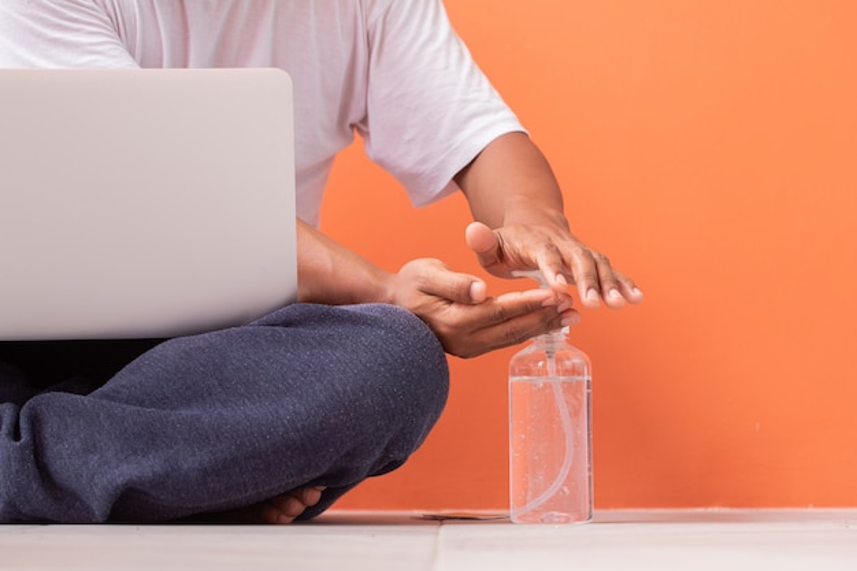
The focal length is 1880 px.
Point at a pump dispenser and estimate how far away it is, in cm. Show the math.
Pixel: (551, 430)
Edge pixels: (540, 271), (553, 523)
Size in the image = sqrt((553 - 540)^2 + (523 - 271)^2) = 252 px
True size: about 21.0 cm
Depth = focal length * true size / size in the image = 1880 * 21.0 / 252 = 156.7 cm
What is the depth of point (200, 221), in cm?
118.0
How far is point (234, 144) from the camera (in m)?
1.174
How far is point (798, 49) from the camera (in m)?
1.921
